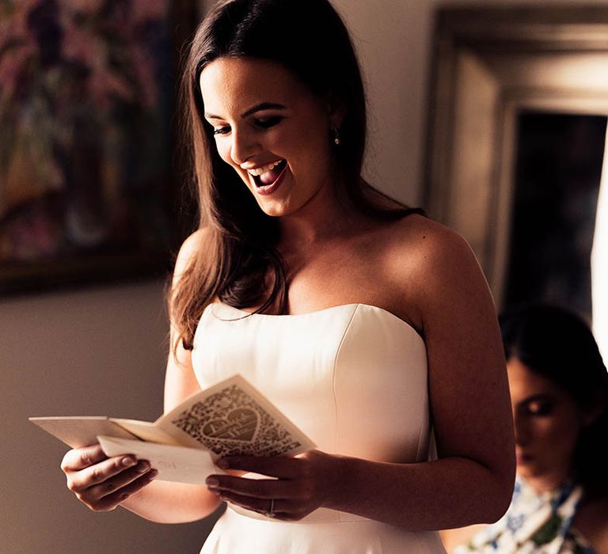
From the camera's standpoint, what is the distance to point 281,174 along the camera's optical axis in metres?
1.52

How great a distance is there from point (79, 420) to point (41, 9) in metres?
1.28

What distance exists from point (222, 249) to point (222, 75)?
35 cm

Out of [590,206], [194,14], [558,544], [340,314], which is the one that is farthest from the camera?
[590,206]

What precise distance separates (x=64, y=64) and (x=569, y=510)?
1.57m

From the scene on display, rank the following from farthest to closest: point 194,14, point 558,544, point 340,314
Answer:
point 194,14 > point 558,544 > point 340,314

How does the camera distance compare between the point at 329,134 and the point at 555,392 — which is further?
the point at 555,392

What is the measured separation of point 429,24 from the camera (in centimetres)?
341

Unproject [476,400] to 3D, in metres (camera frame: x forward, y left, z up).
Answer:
(1.46, -0.25, -0.18)

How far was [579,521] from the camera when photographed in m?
2.27

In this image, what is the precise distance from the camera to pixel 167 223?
2777 millimetres

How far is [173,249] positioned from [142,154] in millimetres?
303

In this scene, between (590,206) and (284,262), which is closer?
(284,262)

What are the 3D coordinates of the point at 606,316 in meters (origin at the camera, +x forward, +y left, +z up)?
(3.32, -1.01, -0.13)

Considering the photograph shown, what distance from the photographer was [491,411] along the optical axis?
57.7 inches

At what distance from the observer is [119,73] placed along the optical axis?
254 centimetres

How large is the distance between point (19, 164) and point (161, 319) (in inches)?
28.4

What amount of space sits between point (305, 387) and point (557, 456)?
100 cm

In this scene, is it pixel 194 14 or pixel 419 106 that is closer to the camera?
pixel 194 14

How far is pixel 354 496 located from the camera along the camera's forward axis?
1.37 m

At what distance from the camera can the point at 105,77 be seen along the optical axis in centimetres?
248

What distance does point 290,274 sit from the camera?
1.67 meters

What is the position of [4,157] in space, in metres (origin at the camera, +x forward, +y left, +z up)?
(2.21, 0.67, 0.26)
